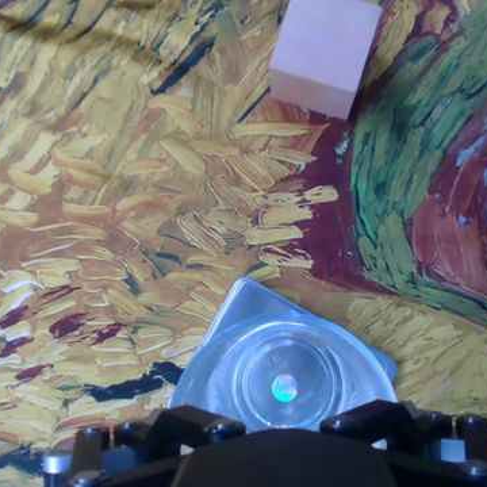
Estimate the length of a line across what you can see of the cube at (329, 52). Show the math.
Real size ≈ 5.7 cm
Edge pixels: (279, 37), (364, 63)
Apparent size = √((364 − 279)² + (63 − 37)²) = 89 px
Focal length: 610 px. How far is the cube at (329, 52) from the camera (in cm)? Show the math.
Distance = focal length × real size / apparent size = 610 × 5.7 / 89 = 39.1 cm
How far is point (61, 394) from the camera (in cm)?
43.1
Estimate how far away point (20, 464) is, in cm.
42.6
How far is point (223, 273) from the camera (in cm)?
43.7
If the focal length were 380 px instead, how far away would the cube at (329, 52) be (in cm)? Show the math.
Distance = focal length × real size / apparent size = 380 × 5.7 / 89 = 24.3 cm
